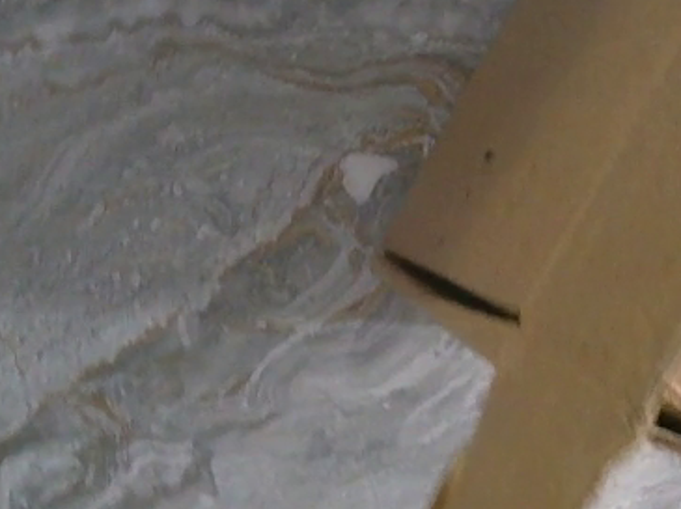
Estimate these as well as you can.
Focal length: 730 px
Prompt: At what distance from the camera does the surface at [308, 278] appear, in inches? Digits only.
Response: 11.2

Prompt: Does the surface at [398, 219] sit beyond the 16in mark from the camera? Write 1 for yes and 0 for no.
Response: 0

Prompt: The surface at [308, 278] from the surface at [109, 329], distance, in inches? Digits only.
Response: 3.1

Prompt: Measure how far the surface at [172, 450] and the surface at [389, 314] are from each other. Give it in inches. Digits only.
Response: 3.8

